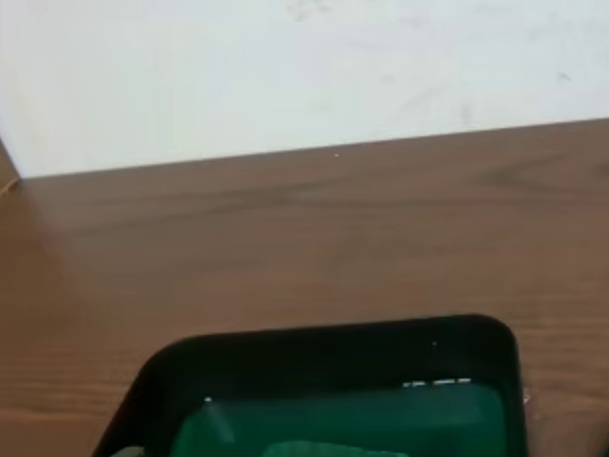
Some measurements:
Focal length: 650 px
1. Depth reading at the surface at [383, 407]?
Approx. 32.5 cm
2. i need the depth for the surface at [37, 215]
Approx. 66.4 cm
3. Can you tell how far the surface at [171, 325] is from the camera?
Approx. 44.2 cm
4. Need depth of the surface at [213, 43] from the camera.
Approx. 60.8 cm
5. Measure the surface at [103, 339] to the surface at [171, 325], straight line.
Approx. 4.6 cm
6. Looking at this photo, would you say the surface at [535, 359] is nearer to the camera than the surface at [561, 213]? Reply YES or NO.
YES
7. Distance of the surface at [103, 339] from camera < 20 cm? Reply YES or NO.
NO
